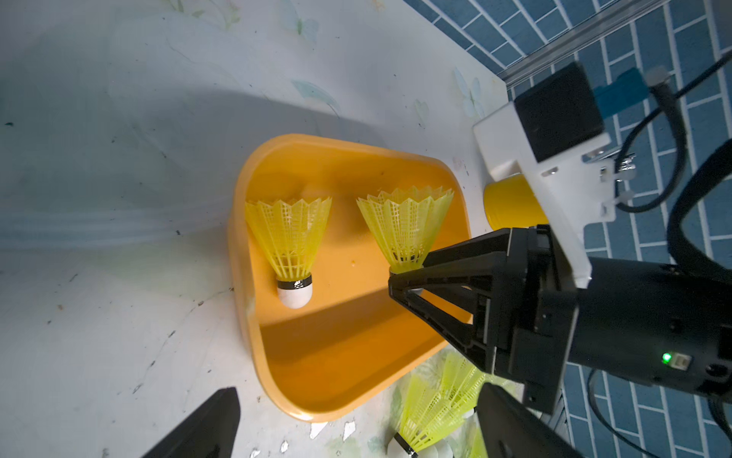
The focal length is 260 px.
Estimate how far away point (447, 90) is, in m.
0.438
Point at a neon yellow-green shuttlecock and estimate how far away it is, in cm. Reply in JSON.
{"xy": [428, 420], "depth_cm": 27.1}
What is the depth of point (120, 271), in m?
0.150
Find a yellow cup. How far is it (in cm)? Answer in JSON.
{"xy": [499, 202], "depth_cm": 45.1}
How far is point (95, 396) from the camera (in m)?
0.138
